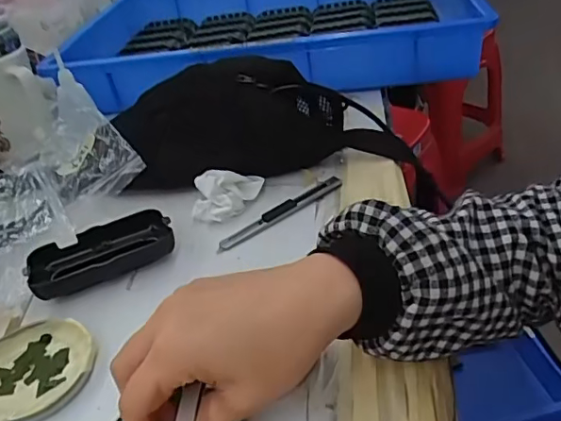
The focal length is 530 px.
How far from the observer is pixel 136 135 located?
0.537 m

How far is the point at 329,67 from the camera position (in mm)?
627

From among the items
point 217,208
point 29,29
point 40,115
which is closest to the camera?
point 217,208

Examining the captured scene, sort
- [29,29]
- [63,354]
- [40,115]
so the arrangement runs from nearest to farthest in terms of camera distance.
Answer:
[63,354], [40,115], [29,29]

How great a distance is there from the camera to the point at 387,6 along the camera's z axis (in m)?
0.909

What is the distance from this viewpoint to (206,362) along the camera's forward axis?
0.251m

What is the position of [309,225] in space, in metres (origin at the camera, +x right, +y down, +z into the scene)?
(0.025, 0.013, 0.454)

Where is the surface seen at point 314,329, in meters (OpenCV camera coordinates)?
(0.017, 0.058, 0.259)

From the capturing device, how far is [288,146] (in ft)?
1.632

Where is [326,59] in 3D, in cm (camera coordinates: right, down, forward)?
(5.4, -17.6, 61.8)

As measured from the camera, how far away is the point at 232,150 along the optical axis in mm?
508

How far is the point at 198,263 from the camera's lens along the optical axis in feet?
1.424

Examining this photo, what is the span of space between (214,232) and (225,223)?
0.015 metres

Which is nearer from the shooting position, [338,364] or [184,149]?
[338,364]

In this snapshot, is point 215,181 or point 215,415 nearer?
point 215,415

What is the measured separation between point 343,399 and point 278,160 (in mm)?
261

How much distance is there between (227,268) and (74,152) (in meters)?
0.215

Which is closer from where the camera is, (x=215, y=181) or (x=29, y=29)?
(x=215, y=181)

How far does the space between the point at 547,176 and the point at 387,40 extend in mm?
1854

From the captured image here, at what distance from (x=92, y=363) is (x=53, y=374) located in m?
0.028

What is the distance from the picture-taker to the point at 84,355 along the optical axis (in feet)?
1.172

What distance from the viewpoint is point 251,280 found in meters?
0.284

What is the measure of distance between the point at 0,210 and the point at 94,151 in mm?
97
